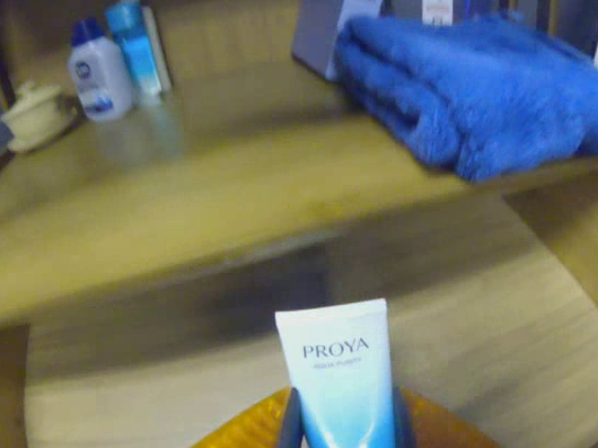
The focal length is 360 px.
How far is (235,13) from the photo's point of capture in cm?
35.9

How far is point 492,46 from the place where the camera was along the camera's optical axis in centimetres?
18.4

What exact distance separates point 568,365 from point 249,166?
25.8 cm

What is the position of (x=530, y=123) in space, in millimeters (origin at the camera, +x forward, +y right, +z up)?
(133, 101, 56)

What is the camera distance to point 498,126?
0.133 meters

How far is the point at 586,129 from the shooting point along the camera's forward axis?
0.434 ft

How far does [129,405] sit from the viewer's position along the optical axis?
206mm

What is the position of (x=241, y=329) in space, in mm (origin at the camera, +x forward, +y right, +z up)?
(243, -42, -84)

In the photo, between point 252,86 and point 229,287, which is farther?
point 252,86

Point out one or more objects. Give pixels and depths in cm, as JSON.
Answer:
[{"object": "wooden countertop", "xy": [132, 203], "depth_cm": 18.7}]

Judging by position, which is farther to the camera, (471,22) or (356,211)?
(471,22)

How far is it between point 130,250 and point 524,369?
0.817 ft

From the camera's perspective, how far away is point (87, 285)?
0.468 feet

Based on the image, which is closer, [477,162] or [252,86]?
[477,162]

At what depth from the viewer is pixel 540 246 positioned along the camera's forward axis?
0.849 feet

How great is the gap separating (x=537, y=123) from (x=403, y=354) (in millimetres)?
178

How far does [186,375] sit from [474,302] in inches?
8.43

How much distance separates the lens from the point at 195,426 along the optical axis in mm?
191
